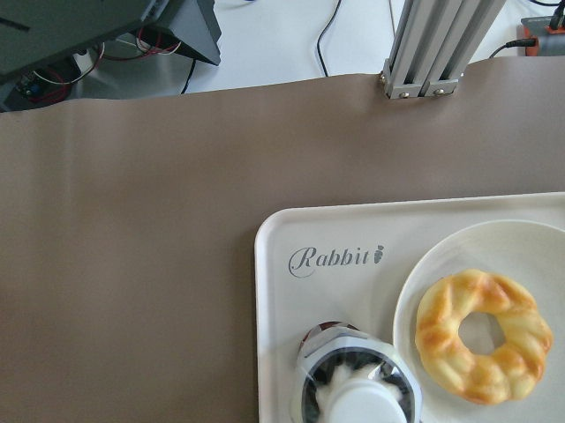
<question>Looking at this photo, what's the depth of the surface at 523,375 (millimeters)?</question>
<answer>308 millimeters.</answer>
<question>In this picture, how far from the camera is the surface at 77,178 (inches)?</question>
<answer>16.3 inches.</answer>
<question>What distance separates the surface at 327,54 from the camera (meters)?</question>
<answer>0.537 meters.</answer>
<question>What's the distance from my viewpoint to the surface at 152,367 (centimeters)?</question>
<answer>36.6 centimeters.</answer>
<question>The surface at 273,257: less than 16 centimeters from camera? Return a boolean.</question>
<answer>False</answer>
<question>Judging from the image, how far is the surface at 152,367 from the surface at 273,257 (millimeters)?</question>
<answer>146 millimeters.</answer>
